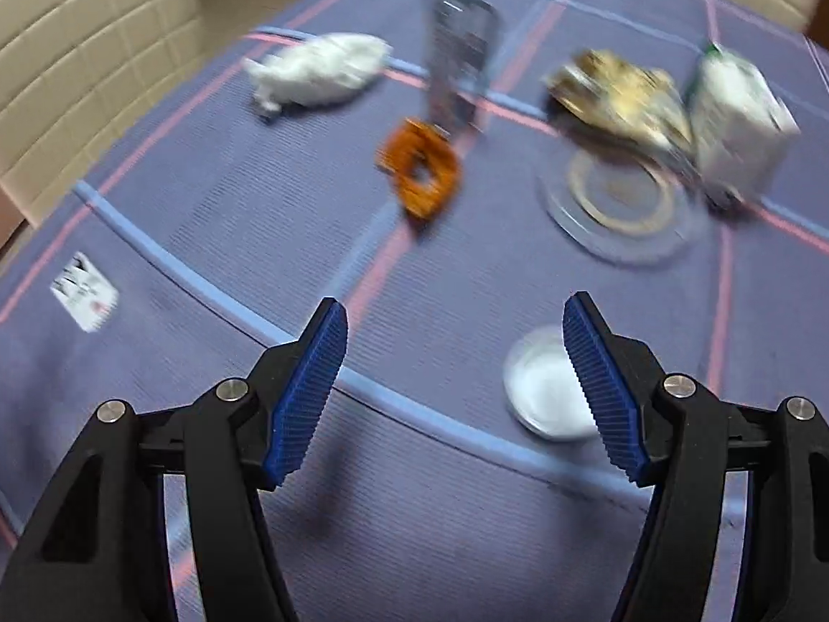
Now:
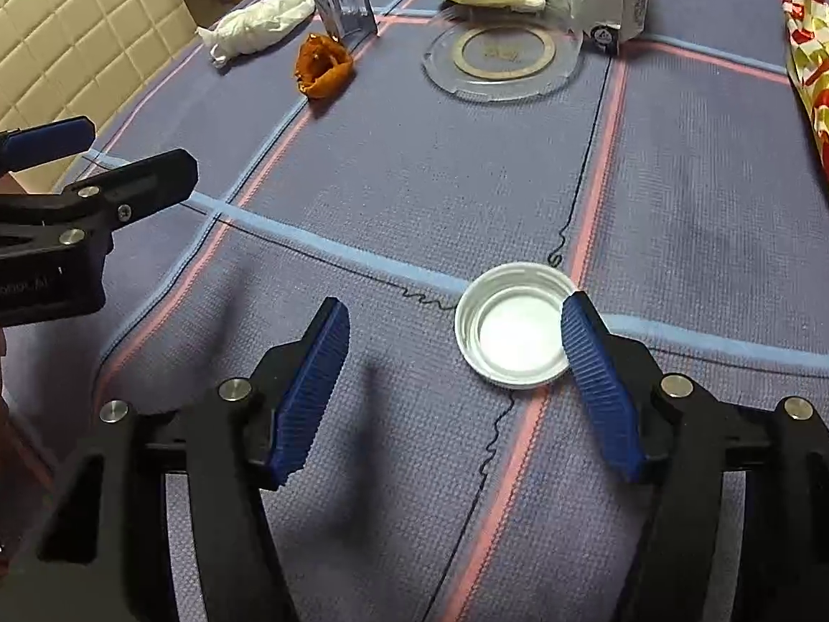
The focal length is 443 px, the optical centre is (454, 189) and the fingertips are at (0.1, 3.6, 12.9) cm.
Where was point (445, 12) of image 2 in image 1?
[554, 117]
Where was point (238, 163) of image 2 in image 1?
[317, 286]
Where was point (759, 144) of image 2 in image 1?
[825, 330]
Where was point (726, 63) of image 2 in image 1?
[803, 234]
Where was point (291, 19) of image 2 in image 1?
[363, 72]
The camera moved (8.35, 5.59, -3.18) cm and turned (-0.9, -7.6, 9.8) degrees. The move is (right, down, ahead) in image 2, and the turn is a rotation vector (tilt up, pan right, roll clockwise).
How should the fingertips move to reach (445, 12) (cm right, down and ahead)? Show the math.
Same point in image 1: (554, 117)
Lens distortion: small
Without the rotation = (554, 117) rotated by (0.9, 7.6, -9.8) degrees = (603, 85)
Shift in x = 603 - 445 = 158 px
Pixels from centre = 603 - 454 = 149 px
Depth = (focal length * move right - pixels from centre * move ahead) / shift = (443 * 8.35 - 149 * (-3.18)) / 158 = (3699.05 - (-473.82)) / 158 = 4172.87 / 158 = 26.4 cm
Right of the camera ≈ -0.6 cm
Down from the camera ≈ -11.2 cm
From the fingertips = (right, down, depth) - fingertips = (-0.6, -11.2, 26.4) - (0.1, 3.6, 12.9) = (-0.7, -14.8, 13.5) cm
Between the fingers? no
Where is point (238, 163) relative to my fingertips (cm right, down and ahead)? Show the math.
Same point in image 1: (317, 286)
Lens distortion: too large to triangulate
Depth ≈ 20.5 cm
Right of the camera ≈ -11.0 cm
Down from the camera ≈ -1.3 cm
From the fingertips = (right, down, depth) - fingertips = (-11.0, -1.3, 20.5) - (0.1, 3.6, 12.9) = (-11.1, -4.9, 7.6) cm
Between the fingers? no
